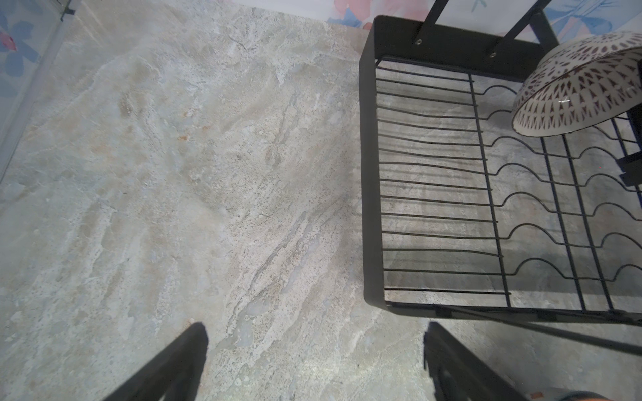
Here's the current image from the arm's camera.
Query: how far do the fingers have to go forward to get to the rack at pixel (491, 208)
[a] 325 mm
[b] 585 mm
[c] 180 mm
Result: c
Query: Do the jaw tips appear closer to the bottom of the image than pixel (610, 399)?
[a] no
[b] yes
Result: a
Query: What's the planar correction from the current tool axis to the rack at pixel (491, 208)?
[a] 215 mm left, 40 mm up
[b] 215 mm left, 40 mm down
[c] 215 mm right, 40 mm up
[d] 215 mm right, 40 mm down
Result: d
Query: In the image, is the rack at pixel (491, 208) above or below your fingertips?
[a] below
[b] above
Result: b
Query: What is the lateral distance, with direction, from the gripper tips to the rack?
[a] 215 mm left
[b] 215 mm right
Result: b
